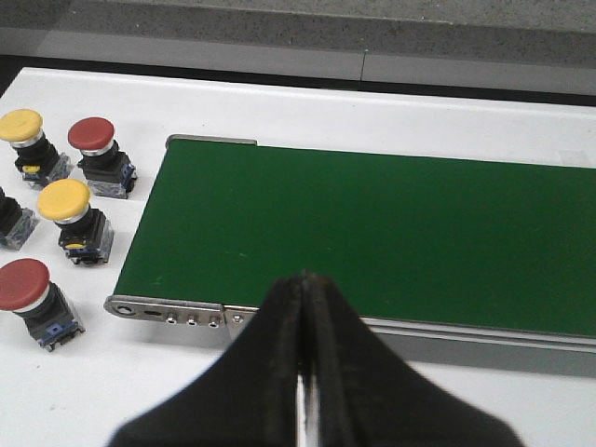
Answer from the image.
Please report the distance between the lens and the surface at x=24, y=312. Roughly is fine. 31 cm.
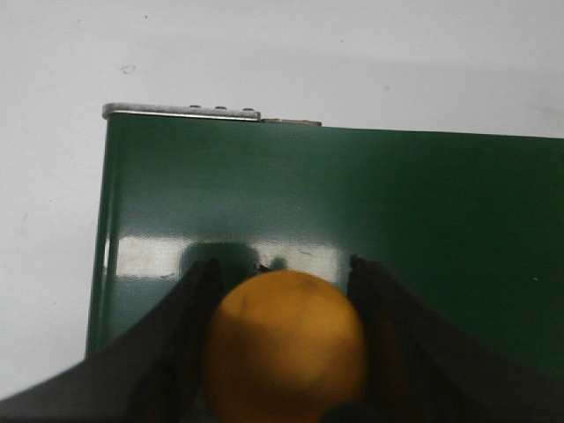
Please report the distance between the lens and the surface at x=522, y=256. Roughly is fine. 24 cm.
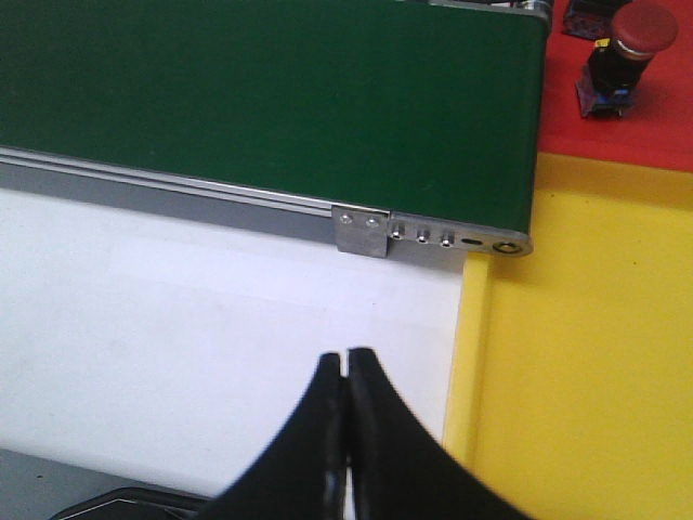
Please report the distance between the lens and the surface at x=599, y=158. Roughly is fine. 33 cm.
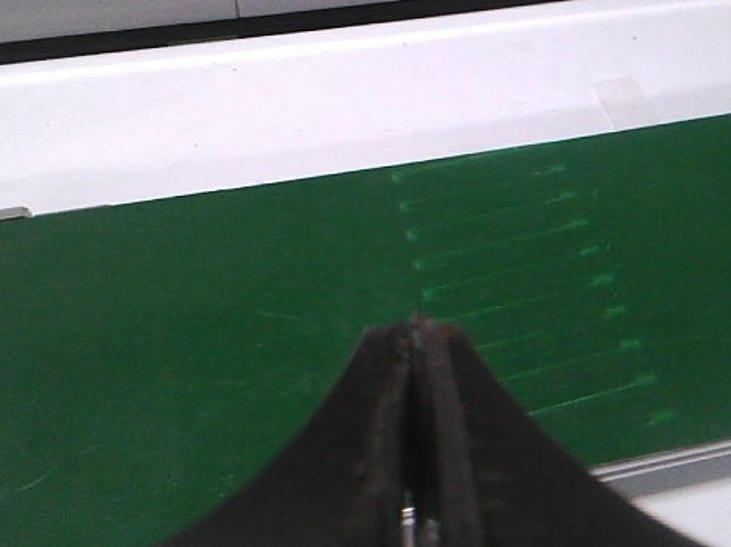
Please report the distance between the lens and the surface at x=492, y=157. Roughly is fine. 36 cm.
